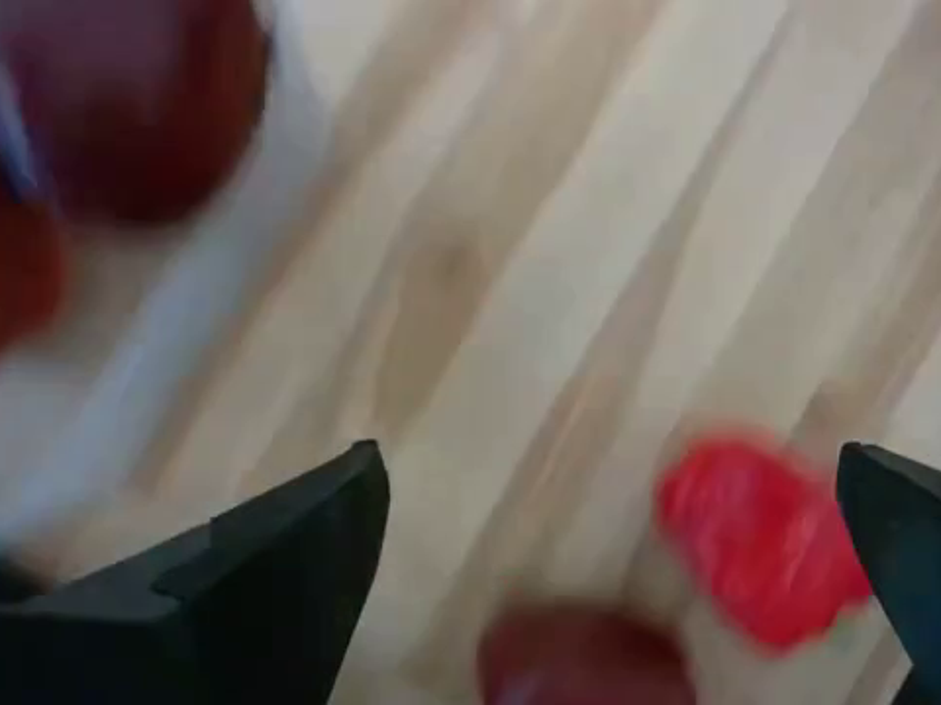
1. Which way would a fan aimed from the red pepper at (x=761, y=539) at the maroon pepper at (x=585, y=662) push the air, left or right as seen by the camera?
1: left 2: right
1
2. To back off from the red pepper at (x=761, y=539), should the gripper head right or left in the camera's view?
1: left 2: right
1
